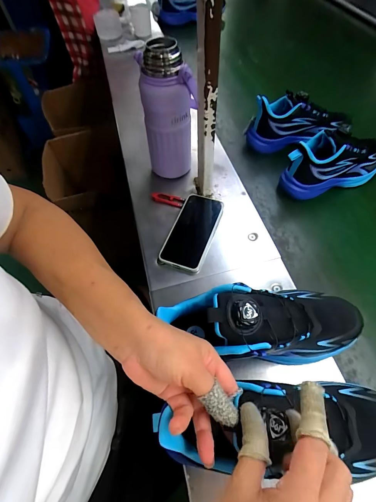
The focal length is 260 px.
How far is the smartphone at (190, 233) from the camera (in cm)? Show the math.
Edge pixels: (205, 196), (176, 268)
True size parallel to the image plane ≈ 14.3 cm
Apparent size = √((205 − 176)² + (268 − 196)²) = 78 px
Distance = focal length × true size ÷ apparent size = 260 × 14.3 ÷ 78 = 47.7 cm
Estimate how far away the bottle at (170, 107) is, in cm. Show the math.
Edge pixels: (160, 37), (181, 176)
True size parallel to the image plane ≈ 26.4 cm
Apparent size = √((181 − 160)² + (176 − 37)²) = 141 px
Distance = focal length × true size ÷ apparent size = 260 × 26.4 ÷ 141 = 48.7 cm
